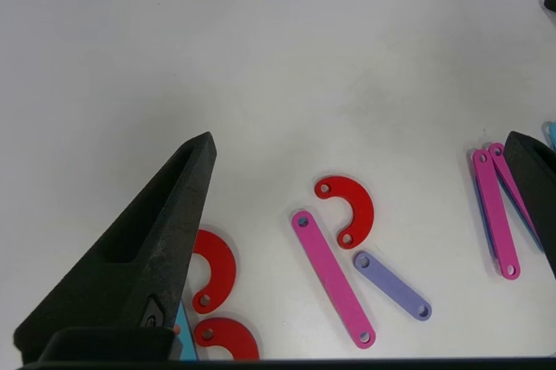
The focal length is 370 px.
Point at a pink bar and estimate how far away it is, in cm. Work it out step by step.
Location: (340, 294)
Opposite edges: (297, 212), (369, 347)
Span in pixels = √((369 − 297)² + (347 − 212)²) = 153 px
Physical span ≈ 13.2 cm
Depth = focal length × physical span / span in pixels = 370 × 13.2 / 153 = 31.9 cm
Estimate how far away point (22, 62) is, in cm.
32.7
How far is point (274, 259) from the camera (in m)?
0.329
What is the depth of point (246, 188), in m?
0.337
